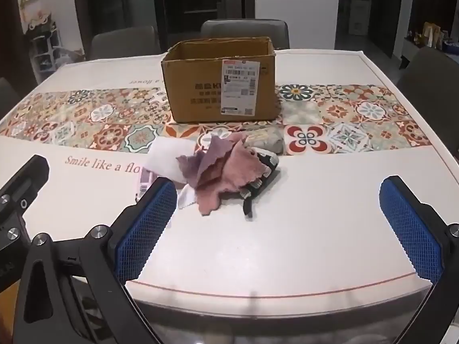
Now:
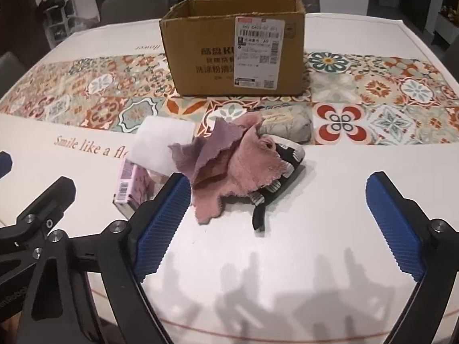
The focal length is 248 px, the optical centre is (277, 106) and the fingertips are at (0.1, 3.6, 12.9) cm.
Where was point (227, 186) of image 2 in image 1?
[222, 186]
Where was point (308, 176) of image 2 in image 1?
[282, 178]
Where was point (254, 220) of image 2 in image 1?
[244, 209]
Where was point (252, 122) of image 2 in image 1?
[239, 138]
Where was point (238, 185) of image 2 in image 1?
[230, 183]
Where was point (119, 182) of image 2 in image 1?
[139, 186]
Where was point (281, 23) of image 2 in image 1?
[257, 64]
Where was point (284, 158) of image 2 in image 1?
[264, 162]
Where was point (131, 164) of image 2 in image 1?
[148, 172]
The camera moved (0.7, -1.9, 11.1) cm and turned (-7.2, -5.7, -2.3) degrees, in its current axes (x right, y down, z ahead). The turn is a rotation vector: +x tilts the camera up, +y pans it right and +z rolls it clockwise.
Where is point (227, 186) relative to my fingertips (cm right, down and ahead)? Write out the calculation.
In image 1: (222, 186)
Lens distortion: small
Corrected for the turn = (222, 186) rotated by (7.2, 5.7, 2.3) degrees = (246, 150)
Disparity in y = 150 - 186 = -36 px
Pixels from centre = 150 - 106 = 44 px
Depth = (focal length * move down - pixels from centre * move ahead) / disparity = (248 * (-1.9) - 44 * 11.1) / (-36) = (-471.2 - 488.4) / (-36) = -959.6 / (-36) = 26.7 cm
Right of the camera: about -5.7 cm
Down from the camera: about 9.1 cm
Offset = (right, down, depth) - fingertips = (-5.7, 9.1, 26.7) - (0.1, 3.6, 12.9) = (-5.8, 5.5, 13.8) cm
Between the fingers? no
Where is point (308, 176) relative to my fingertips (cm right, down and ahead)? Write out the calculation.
In image 1: (282, 178)
Lens distortion: small
Corrected for the turn = (282, 178) rotated by (7.2, 5.7, 2.3) degrees = (304, 146)
Disparity in y = 146 - 176 = -30 px
Pixels from centre = 146 - 106 = 40 px
Depth = (focal length * move down - pixels from centre * move ahead) / disparity = (248 * (-1.9) - 40 * 11.1) / (-30) = (-471.2 - 444) / (-30) = -915.2 / (-30) = 30.5 cm
Right of the camera: about 4.0 cm
Down from the camera: about 9.0 cm
Offset = (right, down, depth) - fingertips = (4.0, 9.0, 30.5) - (0.1, 3.6, 12.9) = (3.9, 5.4, 17.6) cm
Between the fingers? no
